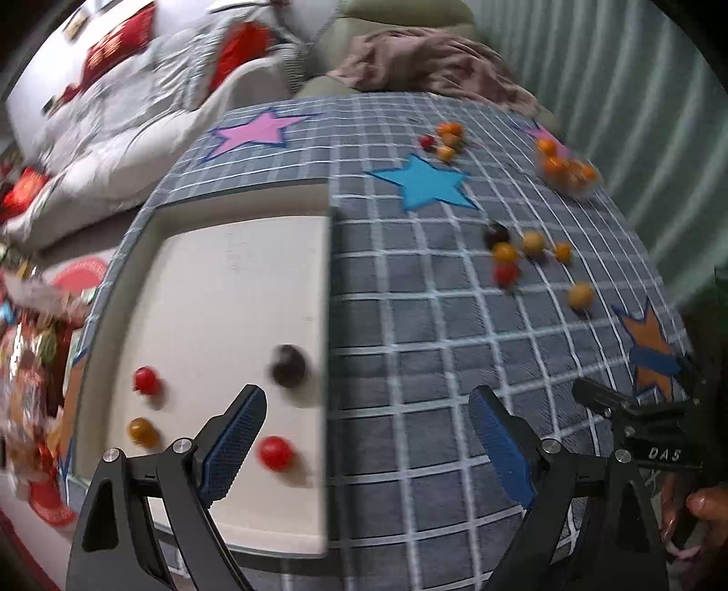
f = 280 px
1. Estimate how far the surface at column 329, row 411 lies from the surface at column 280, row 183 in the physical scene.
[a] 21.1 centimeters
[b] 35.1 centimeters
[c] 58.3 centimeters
a
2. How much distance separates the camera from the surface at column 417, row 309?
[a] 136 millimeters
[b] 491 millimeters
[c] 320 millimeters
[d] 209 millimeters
d
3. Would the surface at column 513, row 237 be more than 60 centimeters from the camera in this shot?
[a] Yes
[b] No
b
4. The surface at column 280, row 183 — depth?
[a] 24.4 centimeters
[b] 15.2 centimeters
a
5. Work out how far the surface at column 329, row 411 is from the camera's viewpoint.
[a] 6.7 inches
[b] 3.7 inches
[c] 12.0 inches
a
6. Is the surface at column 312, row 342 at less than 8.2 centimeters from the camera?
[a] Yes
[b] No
b
